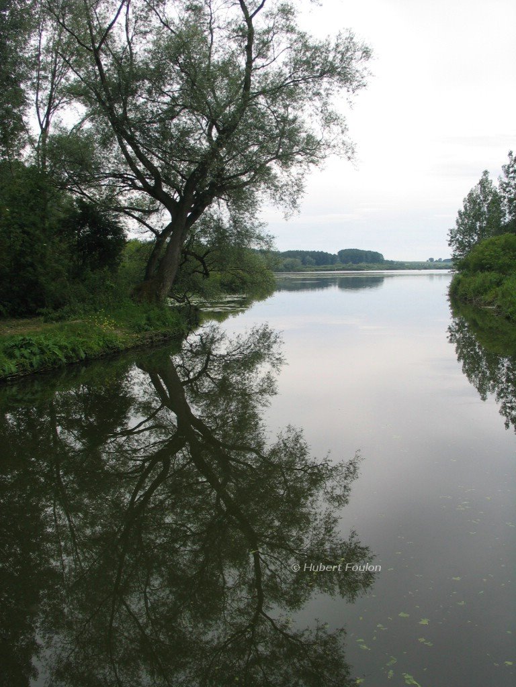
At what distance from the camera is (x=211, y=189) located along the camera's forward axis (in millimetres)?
20391

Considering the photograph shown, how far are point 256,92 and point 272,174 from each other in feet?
10.1

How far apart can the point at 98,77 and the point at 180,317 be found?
9531 mm

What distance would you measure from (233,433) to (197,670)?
501 cm

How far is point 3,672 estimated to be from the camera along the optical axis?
3.45 meters

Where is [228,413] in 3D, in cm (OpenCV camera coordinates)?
(-54, 130, 970)

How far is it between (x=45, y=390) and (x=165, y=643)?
8.94m

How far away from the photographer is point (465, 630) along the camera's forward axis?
3.65 meters

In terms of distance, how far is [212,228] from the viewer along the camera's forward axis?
78.5 ft

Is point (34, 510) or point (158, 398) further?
point (158, 398)

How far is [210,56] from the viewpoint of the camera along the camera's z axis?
18.4 meters

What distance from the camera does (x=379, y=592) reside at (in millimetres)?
4152

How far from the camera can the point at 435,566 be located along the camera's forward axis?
446 cm

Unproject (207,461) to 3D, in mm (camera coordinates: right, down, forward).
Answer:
(-684, 1599, 7051)

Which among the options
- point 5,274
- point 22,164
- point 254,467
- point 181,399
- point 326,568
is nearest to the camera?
point 326,568

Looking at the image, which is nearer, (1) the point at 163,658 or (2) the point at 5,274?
(1) the point at 163,658

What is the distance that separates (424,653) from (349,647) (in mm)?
489

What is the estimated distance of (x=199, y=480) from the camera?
6402 mm

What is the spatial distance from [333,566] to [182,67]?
56.5ft

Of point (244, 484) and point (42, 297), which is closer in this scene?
point (244, 484)

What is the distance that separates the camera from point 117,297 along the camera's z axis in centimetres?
2119

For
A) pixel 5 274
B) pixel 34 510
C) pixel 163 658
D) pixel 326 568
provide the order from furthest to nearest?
pixel 5 274, pixel 34 510, pixel 326 568, pixel 163 658

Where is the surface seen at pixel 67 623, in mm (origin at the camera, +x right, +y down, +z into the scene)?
(-1423, 2096, 3908)
